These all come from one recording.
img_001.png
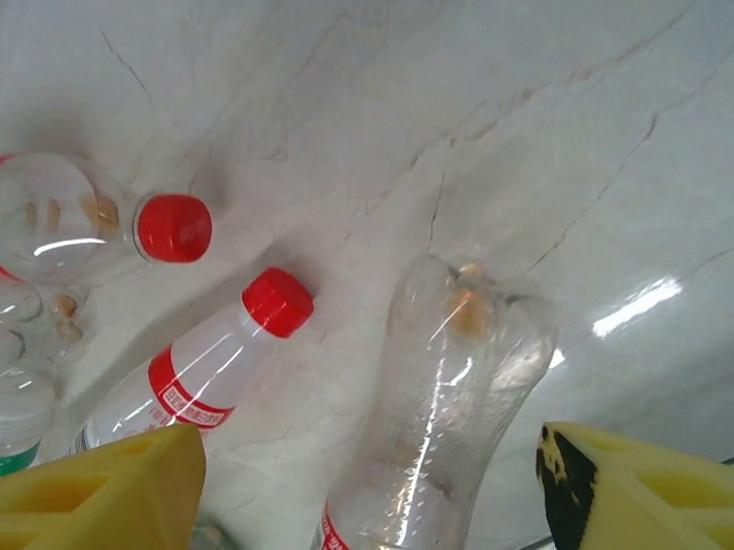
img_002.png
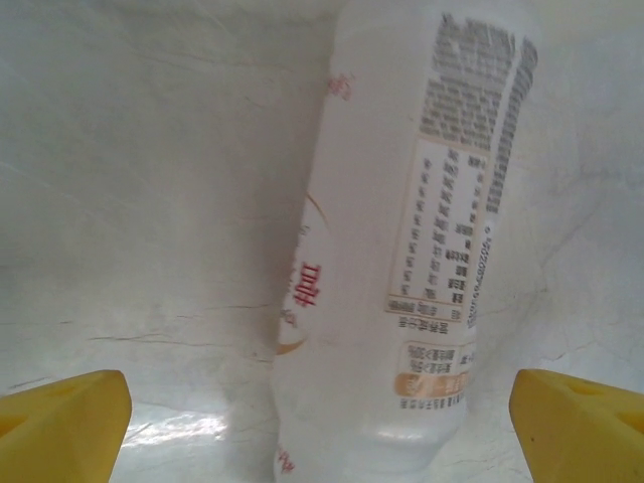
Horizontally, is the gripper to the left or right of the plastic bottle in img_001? Right
